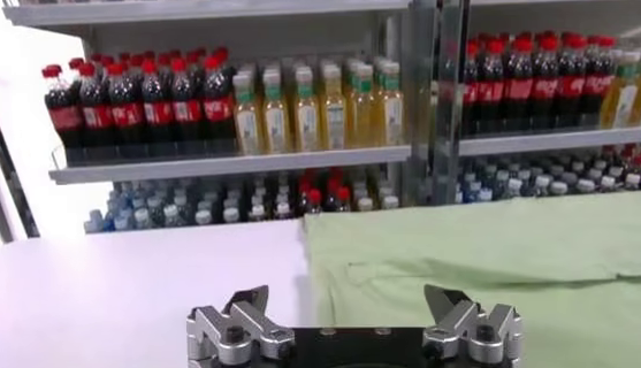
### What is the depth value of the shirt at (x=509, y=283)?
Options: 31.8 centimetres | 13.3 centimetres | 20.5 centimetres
31.8 centimetres

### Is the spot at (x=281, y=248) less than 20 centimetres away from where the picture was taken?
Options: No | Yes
No

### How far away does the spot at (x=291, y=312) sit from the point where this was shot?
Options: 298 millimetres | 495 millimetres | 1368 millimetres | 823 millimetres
298 millimetres

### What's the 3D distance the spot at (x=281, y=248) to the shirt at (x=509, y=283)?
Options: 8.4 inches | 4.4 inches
8.4 inches

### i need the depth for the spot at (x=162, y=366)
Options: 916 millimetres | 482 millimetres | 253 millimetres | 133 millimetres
253 millimetres

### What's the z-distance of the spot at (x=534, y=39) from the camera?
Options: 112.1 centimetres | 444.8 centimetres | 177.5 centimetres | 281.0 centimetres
112.1 centimetres

